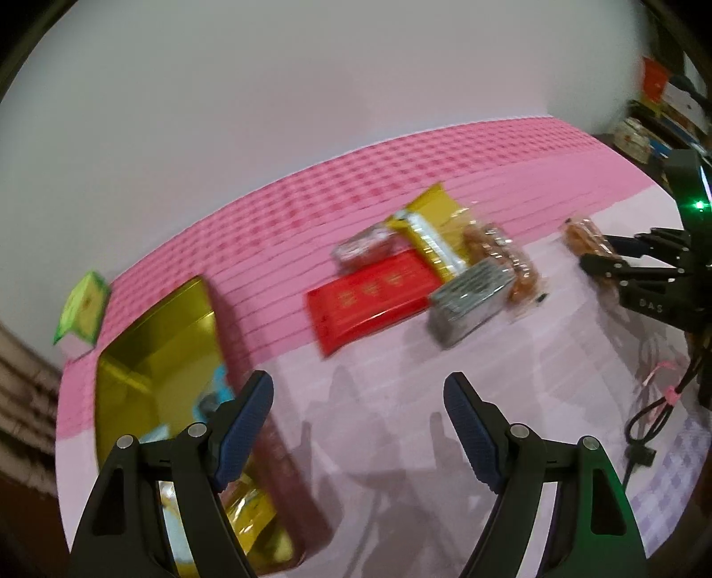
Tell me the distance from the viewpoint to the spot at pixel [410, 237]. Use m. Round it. 0.23 meters.
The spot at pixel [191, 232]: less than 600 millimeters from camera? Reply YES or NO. YES.
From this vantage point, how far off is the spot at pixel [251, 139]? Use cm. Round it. 33 centimeters.
